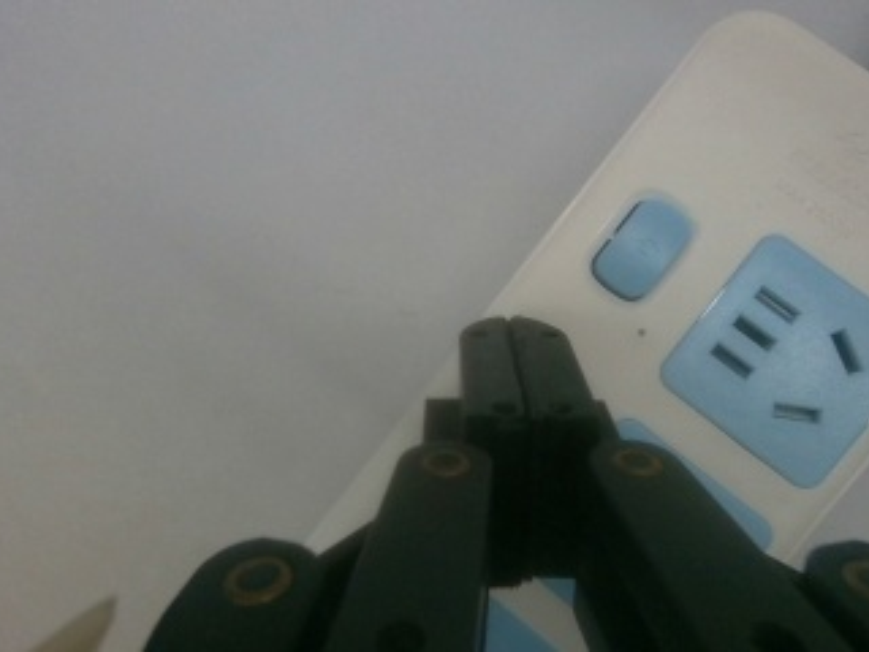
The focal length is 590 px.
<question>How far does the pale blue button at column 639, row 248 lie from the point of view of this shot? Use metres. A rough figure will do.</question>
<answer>0.11 metres or so.</answer>
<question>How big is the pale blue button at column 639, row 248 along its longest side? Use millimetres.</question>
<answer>My estimate is 19 millimetres.</answer>
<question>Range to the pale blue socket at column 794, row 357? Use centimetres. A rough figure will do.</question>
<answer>Around 11 centimetres.</answer>
